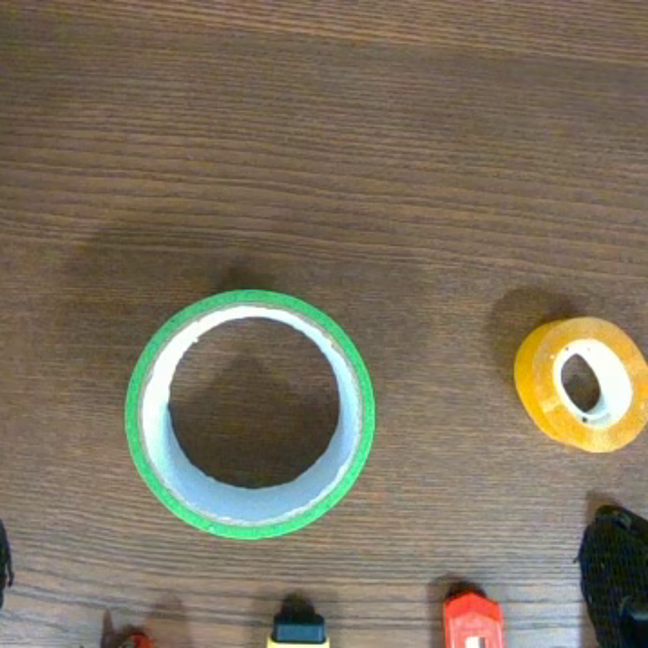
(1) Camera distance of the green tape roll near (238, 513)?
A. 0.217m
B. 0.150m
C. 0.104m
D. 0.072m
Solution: A
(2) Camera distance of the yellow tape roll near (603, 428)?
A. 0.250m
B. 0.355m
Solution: A
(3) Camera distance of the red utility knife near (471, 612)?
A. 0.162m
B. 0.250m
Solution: B
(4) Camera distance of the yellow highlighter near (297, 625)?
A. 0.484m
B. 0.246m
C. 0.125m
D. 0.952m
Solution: B
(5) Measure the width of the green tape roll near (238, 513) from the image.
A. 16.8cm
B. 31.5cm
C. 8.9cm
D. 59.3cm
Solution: C
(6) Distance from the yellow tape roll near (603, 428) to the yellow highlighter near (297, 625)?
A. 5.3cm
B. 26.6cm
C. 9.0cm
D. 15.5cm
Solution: D
